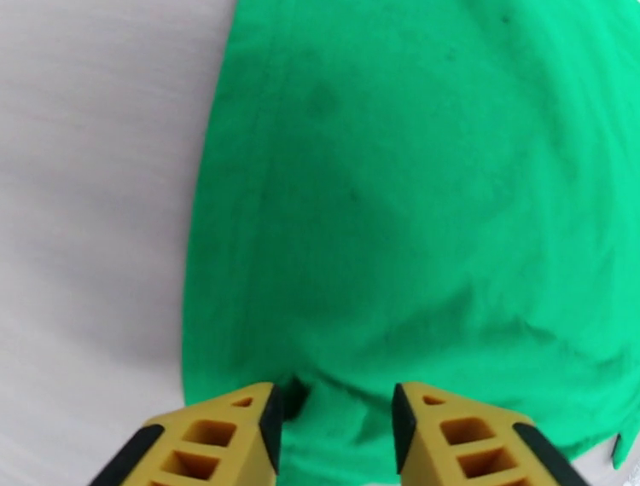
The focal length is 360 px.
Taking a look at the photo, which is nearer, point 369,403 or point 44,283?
point 44,283

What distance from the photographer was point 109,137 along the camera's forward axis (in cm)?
8.9

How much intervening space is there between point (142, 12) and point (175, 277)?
0.285 feet

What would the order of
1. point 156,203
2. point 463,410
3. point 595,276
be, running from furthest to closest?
point 595,276 → point 156,203 → point 463,410

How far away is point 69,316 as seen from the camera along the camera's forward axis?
0.296ft

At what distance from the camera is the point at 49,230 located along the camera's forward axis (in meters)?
0.086

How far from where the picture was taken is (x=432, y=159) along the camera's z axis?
0.111 metres

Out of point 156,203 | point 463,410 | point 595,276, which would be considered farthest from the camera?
point 595,276

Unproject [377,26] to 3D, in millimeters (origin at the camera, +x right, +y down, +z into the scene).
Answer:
(19, -71, 100)

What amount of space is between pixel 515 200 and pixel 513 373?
76mm

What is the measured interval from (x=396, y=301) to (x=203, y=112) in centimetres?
8.3

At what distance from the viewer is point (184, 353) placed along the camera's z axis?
0.102 m

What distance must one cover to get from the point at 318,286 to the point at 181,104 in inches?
2.69

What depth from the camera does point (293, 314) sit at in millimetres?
105

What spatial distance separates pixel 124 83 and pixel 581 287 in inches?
8.18

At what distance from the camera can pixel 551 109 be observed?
0.120 m

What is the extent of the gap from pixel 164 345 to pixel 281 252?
0.048 m

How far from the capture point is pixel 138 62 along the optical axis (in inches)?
3.48

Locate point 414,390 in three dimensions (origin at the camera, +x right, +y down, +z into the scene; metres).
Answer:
(0.024, 0.037, 0.082)

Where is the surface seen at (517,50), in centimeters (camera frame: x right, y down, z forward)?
(8.1, -7.8, 11.3)

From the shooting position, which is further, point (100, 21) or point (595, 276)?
point (595, 276)

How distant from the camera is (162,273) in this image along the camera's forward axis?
0.098m

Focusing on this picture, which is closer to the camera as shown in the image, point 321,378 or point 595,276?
point 321,378
